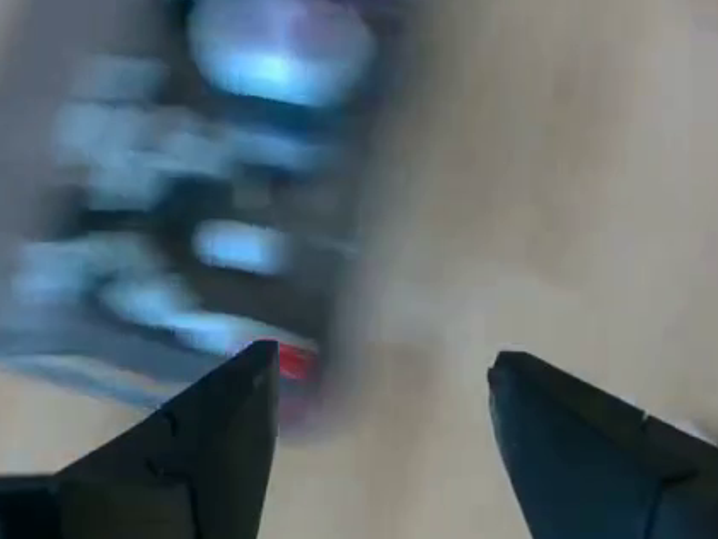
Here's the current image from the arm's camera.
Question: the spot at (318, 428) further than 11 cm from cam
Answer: yes

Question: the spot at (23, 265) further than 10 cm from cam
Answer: yes

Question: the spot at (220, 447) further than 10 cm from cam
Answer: no

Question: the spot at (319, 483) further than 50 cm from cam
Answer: no

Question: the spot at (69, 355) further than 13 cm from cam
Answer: yes

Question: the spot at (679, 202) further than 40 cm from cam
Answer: no

